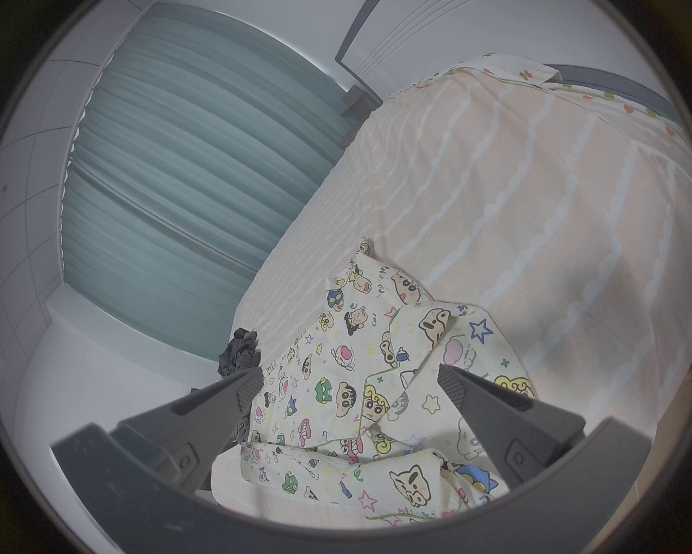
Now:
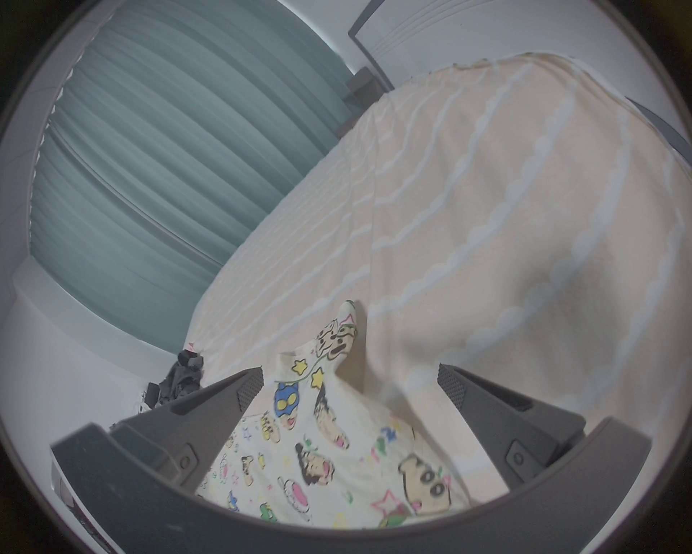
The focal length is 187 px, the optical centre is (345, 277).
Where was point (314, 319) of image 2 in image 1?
[345, 258]
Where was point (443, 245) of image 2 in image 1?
[406, 201]
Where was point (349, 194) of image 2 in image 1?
[357, 189]
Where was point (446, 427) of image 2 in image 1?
[414, 270]
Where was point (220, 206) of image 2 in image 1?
[249, 219]
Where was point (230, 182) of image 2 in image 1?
[256, 197]
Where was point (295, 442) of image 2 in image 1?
[341, 317]
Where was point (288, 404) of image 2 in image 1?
[336, 299]
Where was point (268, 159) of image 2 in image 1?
[286, 175]
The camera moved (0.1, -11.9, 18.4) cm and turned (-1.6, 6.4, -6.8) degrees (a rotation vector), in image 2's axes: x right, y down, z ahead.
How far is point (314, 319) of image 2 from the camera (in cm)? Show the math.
In image 1: (345, 258)
Lens distortion: small
Without the rotation = (345, 258) rotated by (1.6, -6.4, 6.8) degrees = (327, 251)
Parallax in y = 251 - 319 = -68 px
Pixels from centre = 251 - 277 = -26 px
Depth = (focal length × move down - pixels from centre × move ahead) / parallax = (187 × (-11.9) - (-26) × 18.4) / (-68) = (-2225.3 - (-478.4)) / (-68) = -1746.9 / (-68) = 25.7 cm
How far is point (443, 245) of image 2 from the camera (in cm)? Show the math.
In image 1: (406, 201)
Lens distortion: too large to triangulate
Depth ≈ 18.1 cm
